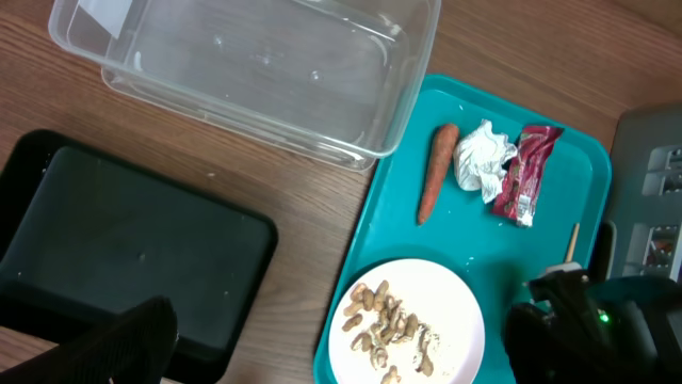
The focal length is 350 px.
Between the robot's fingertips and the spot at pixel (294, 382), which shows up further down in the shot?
the spot at pixel (294, 382)

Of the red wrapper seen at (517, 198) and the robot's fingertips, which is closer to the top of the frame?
the red wrapper seen at (517, 198)

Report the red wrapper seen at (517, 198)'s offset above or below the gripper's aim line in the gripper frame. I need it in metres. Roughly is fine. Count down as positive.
0.12

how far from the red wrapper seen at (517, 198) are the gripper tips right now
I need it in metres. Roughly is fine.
0.39

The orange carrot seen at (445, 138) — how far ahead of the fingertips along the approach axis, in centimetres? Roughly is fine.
33

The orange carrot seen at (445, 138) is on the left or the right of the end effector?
right

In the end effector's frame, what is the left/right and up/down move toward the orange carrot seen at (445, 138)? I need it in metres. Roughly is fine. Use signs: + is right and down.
[0.12, 0.05]

